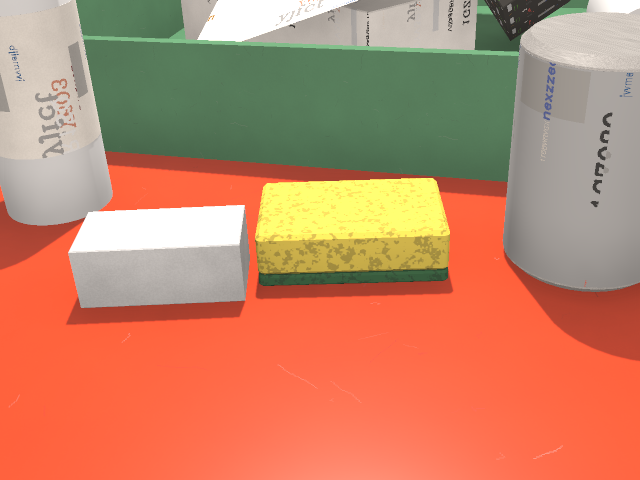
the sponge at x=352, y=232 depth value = 0.363 metres
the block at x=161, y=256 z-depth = 0.353 metres
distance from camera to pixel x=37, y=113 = 0.407 metres
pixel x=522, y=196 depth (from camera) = 0.358 metres
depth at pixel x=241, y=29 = 0.561 metres
